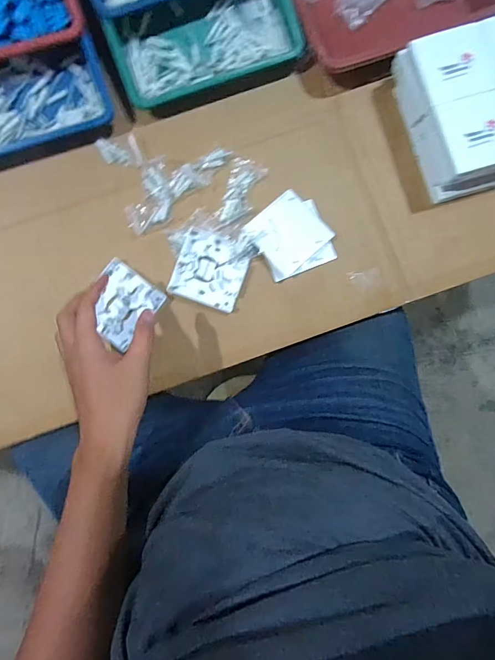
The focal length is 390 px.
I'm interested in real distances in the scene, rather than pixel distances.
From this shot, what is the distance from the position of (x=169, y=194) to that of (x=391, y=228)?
0.300 meters

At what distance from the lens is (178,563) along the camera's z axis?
33.1cm

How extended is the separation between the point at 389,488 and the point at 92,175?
49.4 cm

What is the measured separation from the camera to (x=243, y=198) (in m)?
0.496

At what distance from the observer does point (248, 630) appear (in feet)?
0.858

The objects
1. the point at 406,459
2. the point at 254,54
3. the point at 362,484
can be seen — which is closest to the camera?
the point at 362,484

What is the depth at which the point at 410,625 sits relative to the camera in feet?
0.767

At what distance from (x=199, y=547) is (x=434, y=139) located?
0.498m

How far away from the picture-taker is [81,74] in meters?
0.475

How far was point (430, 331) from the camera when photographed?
4.217 feet

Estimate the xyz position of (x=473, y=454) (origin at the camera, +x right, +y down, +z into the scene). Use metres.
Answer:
(0.687, 0.370, 1.273)

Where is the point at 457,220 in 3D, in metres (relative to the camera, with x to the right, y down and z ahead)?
(0.275, -0.147, 0.515)

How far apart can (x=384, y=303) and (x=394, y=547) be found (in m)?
0.300

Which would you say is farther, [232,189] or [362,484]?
[232,189]

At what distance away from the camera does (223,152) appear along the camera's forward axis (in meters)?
0.493

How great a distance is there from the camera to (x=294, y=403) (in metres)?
0.464

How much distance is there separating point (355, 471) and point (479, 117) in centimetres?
41.4

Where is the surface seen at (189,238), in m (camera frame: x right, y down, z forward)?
(-0.075, -0.119, 0.489)

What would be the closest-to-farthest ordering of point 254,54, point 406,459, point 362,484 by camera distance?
point 362,484 → point 406,459 → point 254,54

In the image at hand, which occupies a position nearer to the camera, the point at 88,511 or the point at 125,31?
the point at 88,511

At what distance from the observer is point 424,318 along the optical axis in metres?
1.284

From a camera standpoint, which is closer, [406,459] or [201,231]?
[406,459]

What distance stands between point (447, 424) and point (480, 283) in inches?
17.98
